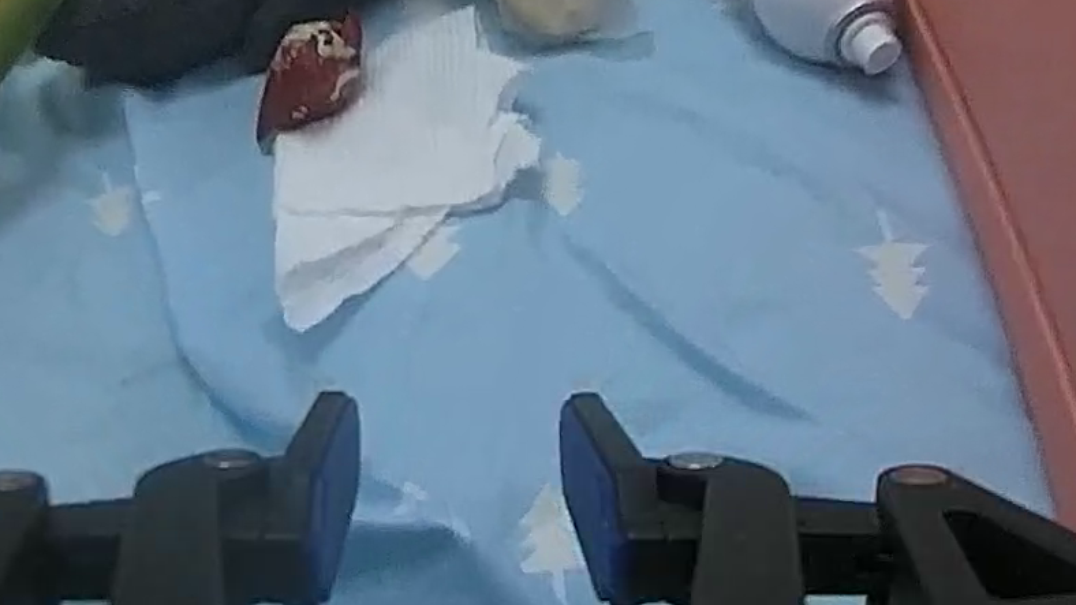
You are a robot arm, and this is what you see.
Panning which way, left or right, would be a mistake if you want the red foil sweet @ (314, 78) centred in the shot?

right

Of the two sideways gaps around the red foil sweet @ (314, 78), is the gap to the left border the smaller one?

yes

